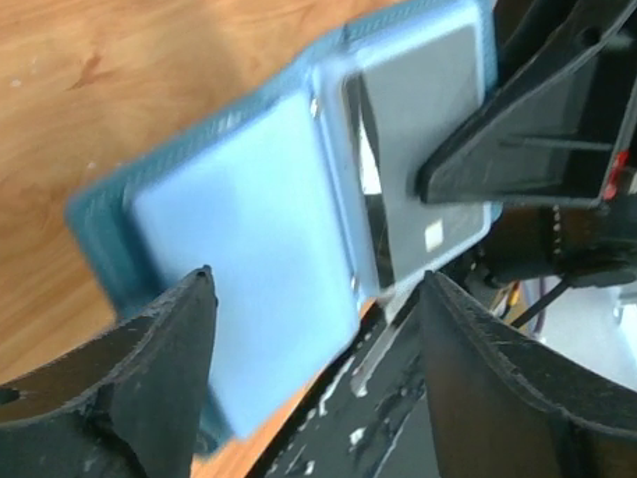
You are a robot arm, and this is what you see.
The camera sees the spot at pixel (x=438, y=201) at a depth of 210mm.
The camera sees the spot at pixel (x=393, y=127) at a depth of 191mm.
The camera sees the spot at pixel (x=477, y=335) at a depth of 103mm.
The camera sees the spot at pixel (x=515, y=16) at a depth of 229mm.
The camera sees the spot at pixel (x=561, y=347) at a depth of 617mm.
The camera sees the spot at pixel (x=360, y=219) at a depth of 201mm.
